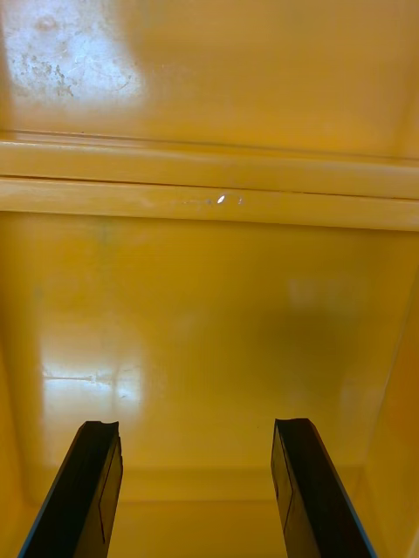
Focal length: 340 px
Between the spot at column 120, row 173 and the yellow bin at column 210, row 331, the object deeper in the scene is the yellow bin at column 210, row 331.
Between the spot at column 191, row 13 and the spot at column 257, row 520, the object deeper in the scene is the spot at column 257, row 520.
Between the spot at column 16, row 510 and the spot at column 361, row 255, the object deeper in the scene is the spot at column 16, row 510.
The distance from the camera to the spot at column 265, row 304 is 24.9 cm.
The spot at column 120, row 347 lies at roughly 25.4 cm from the camera.
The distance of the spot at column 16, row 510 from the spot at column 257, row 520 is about 21.0 cm.
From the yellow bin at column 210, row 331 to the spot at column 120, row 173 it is 14.1 cm.
